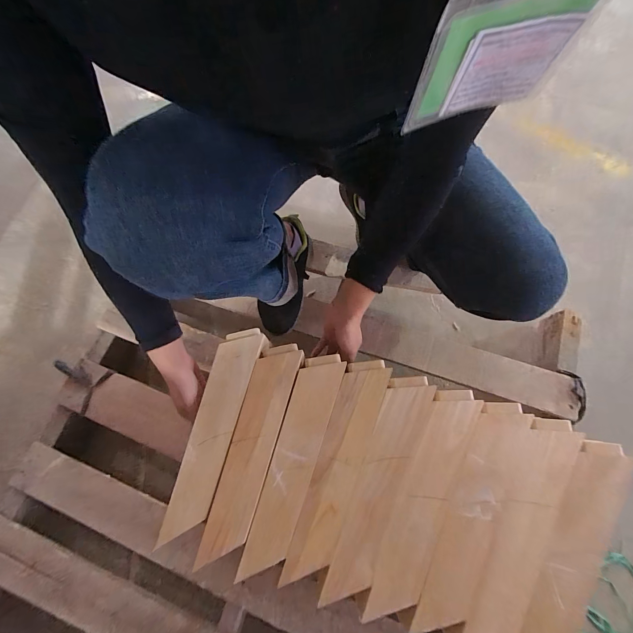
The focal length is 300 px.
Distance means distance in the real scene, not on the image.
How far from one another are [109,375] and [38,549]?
294 millimetres

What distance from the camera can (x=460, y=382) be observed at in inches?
22.32

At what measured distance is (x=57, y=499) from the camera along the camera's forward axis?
524 millimetres

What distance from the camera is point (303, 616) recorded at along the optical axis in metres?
0.46

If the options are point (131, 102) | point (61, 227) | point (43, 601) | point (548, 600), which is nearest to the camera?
point (131, 102)

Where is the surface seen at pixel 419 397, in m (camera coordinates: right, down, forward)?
(0.146, 0.115, 0.422)

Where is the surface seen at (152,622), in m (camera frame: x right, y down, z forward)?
(-0.253, 0.474, 0.459)

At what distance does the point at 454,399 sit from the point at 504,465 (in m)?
0.10

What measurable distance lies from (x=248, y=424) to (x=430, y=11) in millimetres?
481

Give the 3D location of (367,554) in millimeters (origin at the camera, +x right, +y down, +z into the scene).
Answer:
(64, 298, 370)

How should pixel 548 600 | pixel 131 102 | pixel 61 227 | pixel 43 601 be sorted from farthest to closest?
pixel 61 227
pixel 43 601
pixel 548 600
pixel 131 102

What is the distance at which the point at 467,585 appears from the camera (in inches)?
13.89

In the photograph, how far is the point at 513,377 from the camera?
1.844 ft

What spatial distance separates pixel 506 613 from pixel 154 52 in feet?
2.26

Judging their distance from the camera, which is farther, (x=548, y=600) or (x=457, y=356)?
(x=457, y=356)

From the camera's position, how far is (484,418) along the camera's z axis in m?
0.41

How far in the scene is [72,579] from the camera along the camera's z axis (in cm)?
48.0

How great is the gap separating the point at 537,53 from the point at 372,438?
0.40m

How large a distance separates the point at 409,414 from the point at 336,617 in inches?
13.53

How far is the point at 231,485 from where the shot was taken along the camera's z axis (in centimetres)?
39.7

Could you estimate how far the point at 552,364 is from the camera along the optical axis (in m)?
0.59

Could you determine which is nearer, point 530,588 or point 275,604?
point 530,588
